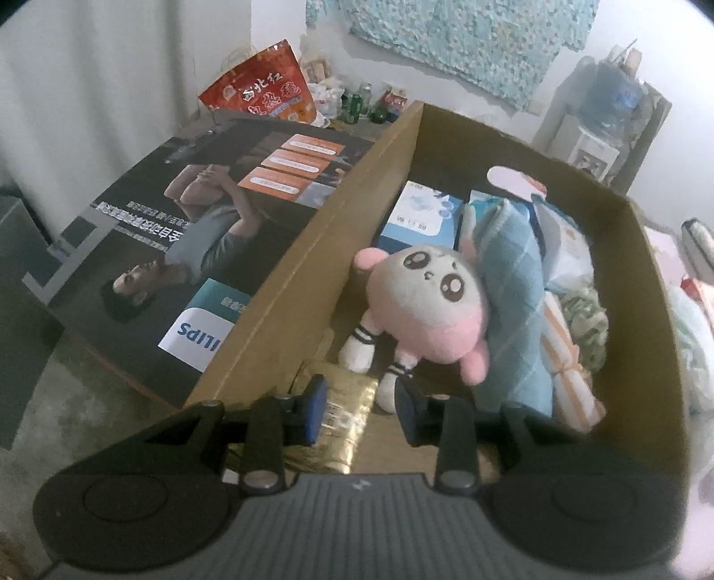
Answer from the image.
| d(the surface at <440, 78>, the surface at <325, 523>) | 177.5 centimeters |
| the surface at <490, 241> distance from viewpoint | 21.2 centimeters |
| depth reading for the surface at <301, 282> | 17.5 centimeters |
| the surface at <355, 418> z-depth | 20.4 centimeters |
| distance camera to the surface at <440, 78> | 136.1 centimeters |
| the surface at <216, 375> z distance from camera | 12.3 centimeters |
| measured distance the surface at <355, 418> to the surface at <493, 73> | 169.2 centimeters |
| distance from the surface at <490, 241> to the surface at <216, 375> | 18.5 centimeters |
